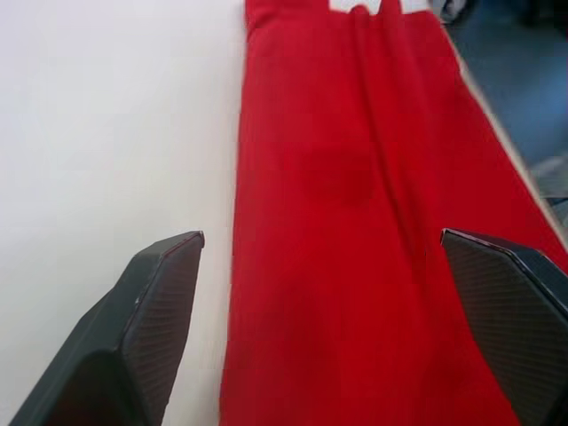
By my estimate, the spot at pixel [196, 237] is 0.094 m from the camera.
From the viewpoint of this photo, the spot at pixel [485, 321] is 0.079 m away.
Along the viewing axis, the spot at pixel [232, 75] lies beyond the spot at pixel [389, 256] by 0.064 m.
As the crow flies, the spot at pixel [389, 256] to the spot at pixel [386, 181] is 0.045 m.
